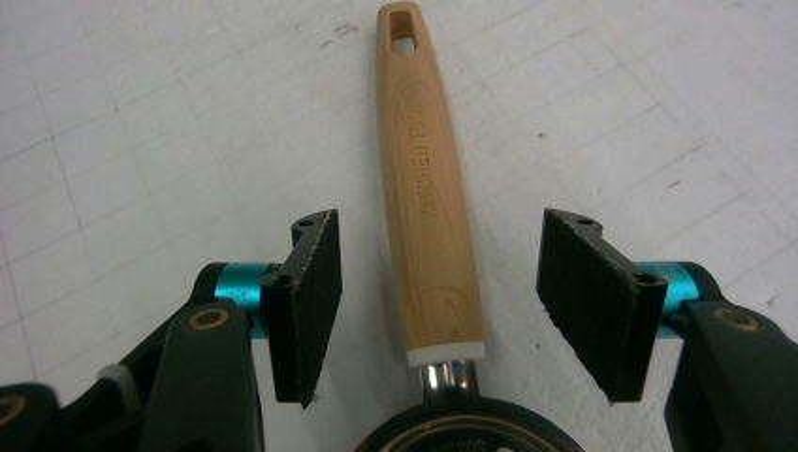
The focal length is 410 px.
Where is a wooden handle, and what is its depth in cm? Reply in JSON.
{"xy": [422, 181], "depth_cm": 12.3}
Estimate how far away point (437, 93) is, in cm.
13.5
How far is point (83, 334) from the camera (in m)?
0.123
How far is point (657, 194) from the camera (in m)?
0.132
